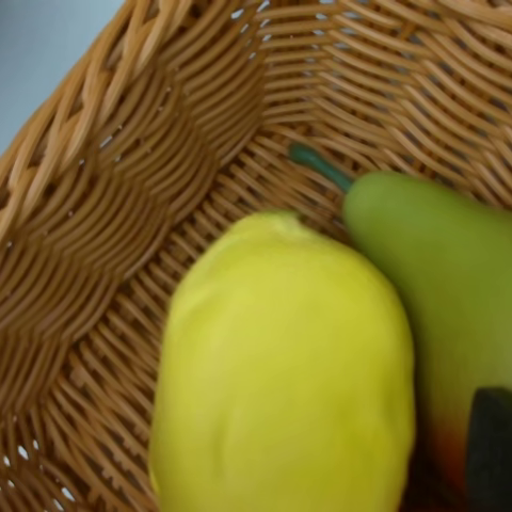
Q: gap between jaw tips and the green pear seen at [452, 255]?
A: 6.5 cm
